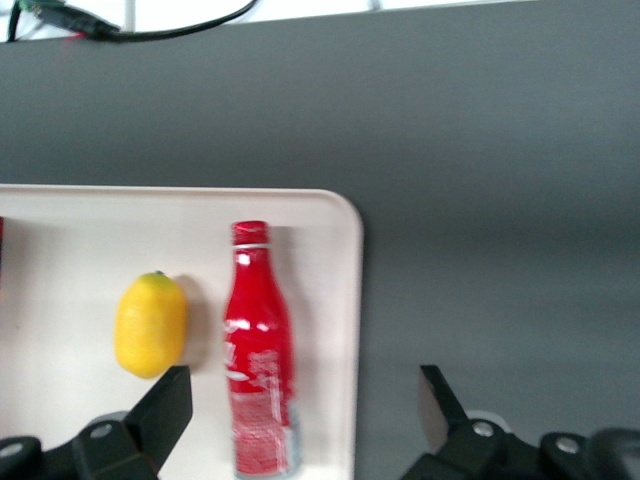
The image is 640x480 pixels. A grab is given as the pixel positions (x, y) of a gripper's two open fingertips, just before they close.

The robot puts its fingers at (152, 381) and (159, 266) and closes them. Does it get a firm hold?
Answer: Yes

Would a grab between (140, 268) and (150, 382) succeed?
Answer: Yes

